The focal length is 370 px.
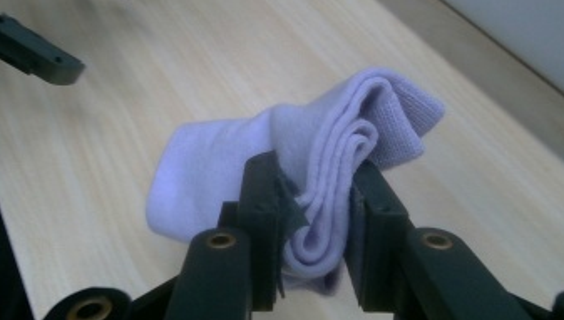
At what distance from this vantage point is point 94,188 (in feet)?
0.611

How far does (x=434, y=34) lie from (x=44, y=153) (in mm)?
232

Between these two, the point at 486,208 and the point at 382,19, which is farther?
the point at 382,19

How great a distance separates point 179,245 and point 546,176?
0.177m

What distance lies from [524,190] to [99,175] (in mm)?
211

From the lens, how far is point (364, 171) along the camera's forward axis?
0.088 metres

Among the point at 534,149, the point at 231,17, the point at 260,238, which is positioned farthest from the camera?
the point at 231,17

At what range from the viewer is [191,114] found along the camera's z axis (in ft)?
0.662

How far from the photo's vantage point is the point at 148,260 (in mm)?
169

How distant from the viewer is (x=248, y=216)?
0.069m

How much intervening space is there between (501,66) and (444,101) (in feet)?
0.133

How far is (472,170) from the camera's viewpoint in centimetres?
17.8

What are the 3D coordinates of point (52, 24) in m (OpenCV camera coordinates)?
(-0.154, -0.091, 0.238)

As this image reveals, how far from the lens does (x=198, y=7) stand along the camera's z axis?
0.236 meters

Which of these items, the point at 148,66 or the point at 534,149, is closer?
the point at 534,149

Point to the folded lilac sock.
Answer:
[312,165]

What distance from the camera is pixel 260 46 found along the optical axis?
0.721 feet

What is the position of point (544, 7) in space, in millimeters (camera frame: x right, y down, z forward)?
(120, -70, 168)
